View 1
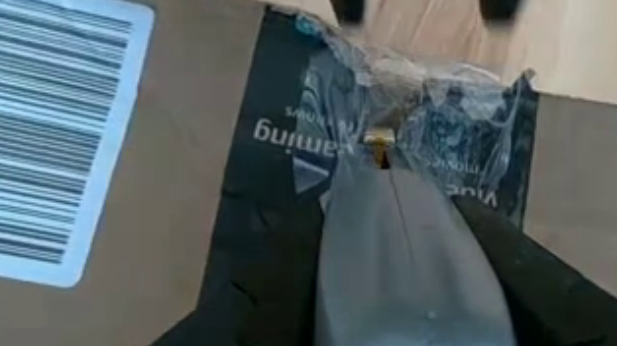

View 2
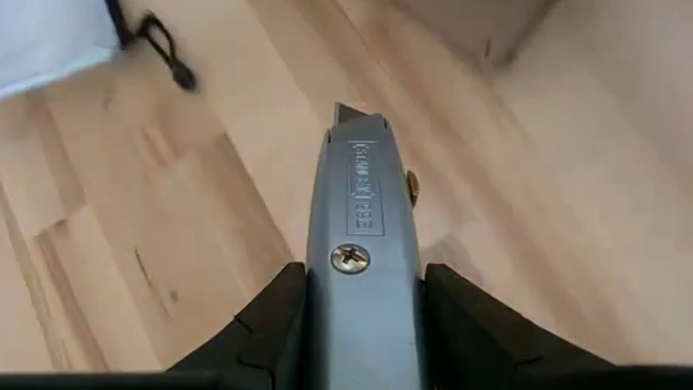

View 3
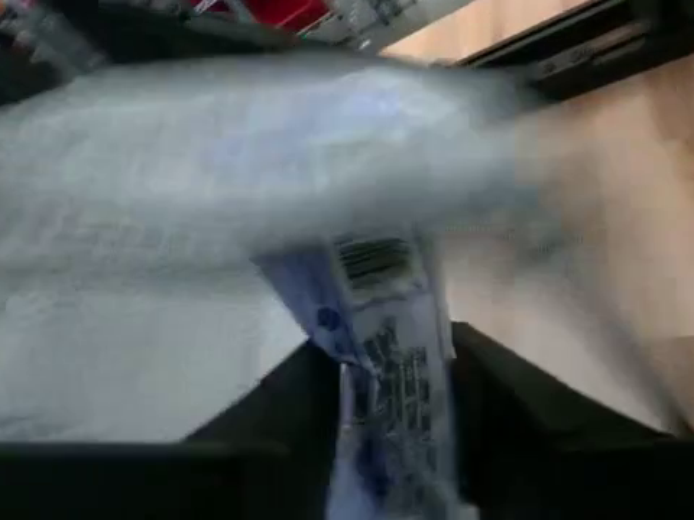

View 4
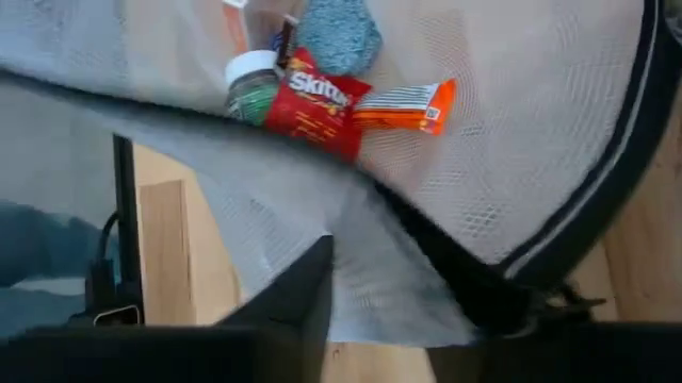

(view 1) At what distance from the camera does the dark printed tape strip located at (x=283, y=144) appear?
0.161 meters.

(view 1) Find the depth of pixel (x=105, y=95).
0.161 meters.

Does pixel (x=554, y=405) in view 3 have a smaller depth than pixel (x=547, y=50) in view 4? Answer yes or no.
Yes.

